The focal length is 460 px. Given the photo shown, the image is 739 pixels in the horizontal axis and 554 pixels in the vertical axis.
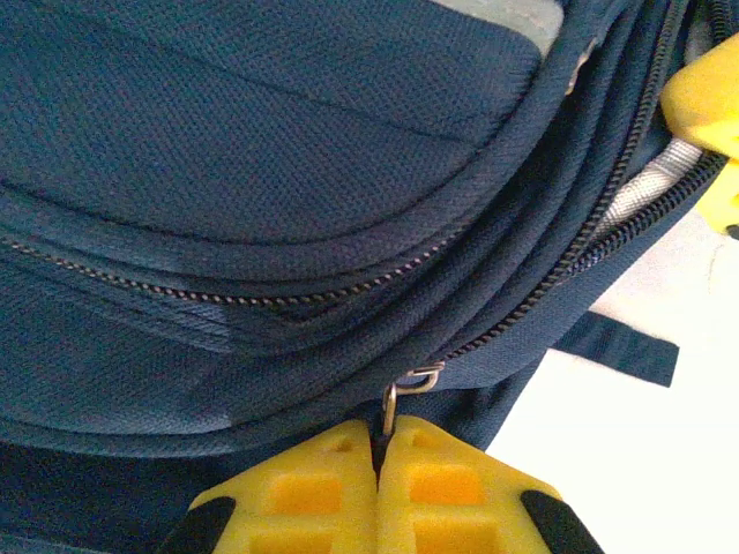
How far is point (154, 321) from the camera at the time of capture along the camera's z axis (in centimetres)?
7.9

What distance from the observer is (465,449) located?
0.076 metres

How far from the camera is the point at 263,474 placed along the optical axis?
0.228 ft

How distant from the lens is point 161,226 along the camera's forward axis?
7.2 cm

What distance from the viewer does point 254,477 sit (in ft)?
0.225

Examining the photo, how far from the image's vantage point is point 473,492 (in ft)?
0.226

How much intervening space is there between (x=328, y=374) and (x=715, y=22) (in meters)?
0.103

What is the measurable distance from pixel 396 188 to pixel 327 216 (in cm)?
1.3

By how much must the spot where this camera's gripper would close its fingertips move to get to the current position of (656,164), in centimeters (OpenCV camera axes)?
(6.0, -5.9, 0.4)

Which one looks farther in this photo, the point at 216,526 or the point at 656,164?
the point at 656,164

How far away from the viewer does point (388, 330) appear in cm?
8.8

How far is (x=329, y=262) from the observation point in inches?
3.00

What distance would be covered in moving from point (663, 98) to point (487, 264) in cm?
5.0

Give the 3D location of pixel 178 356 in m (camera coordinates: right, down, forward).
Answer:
(-0.036, 0.015, 0.086)

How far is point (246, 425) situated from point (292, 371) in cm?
1.5

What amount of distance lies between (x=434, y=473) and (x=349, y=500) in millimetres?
15

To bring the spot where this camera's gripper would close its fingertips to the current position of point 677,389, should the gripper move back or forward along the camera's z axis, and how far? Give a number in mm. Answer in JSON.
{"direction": "forward", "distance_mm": 166}

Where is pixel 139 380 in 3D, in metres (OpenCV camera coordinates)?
(-0.044, 0.020, 0.085)

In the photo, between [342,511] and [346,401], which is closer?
[342,511]

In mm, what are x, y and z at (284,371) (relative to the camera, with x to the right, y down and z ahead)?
(-17, 18, 88)

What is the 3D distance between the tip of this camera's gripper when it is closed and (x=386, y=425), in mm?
11

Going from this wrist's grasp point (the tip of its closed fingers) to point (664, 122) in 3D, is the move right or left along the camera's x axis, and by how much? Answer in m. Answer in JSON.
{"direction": "right", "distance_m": 0.061}

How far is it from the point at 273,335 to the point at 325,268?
0.058 feet

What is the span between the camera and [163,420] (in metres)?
0.087
